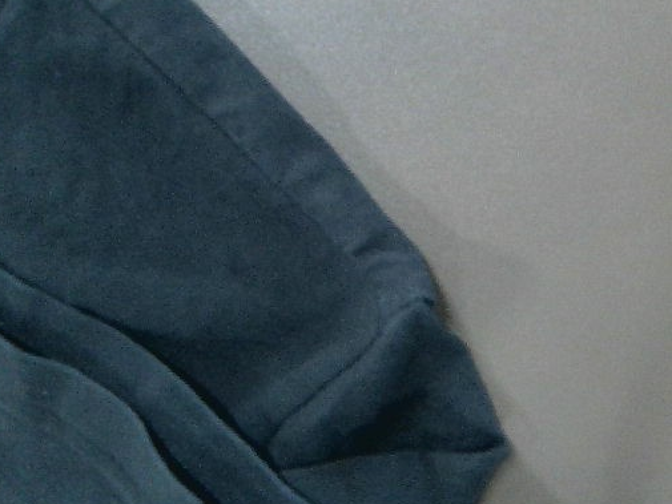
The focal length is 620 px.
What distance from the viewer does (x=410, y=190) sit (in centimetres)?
14.8

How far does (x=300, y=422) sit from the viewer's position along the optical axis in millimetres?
154

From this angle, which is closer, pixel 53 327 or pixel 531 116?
pixel 531 116

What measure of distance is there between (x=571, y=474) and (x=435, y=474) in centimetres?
3.3

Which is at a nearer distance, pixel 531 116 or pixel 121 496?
pixel 531 116

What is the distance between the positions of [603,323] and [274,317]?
79 mm

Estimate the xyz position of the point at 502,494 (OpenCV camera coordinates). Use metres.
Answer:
(0.041, 0.060, 0.151)

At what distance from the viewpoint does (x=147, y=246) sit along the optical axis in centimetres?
16.1

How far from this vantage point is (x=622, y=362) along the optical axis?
0.465ft

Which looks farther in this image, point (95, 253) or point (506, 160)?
point (95, 253)

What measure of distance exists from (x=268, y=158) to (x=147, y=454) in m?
0.08

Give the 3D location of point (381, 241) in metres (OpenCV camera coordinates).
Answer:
(0.011, -0.003, 0.147)

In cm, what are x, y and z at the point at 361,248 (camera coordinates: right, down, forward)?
(0.6, -0.1, 14.9)

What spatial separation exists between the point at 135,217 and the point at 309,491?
83 millimetres

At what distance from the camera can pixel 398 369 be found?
0.15 metres

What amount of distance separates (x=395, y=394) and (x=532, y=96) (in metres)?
0.08

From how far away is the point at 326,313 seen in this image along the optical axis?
0.500 ft

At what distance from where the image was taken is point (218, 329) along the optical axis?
15.9 cm

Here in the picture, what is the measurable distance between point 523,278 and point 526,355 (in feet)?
0.06

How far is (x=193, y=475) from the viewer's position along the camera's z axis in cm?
16.1

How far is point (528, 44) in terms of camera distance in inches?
5.45
